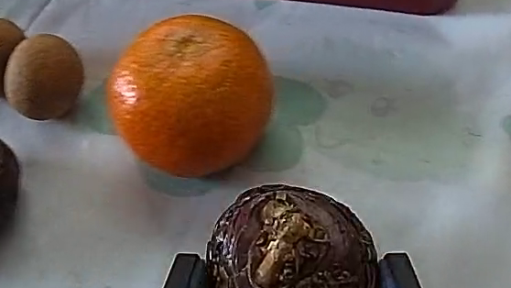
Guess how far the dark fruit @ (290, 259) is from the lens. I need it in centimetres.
About 10.8 centimetres from the camera.
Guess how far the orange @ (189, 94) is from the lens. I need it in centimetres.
About 12.8 centimetres from the camera.
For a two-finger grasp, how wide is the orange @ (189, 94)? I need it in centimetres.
roughly 4.0 centimetres
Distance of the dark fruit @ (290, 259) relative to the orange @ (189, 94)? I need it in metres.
About 0.045 metres, straight-line.
